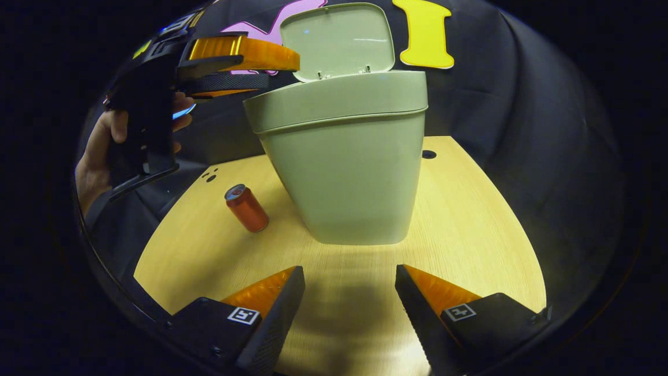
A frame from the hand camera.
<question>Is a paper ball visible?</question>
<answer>No.</answer>
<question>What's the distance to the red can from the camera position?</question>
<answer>13.6 inches.</answer>
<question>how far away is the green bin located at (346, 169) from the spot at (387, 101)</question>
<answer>3.5 inches.</answer>
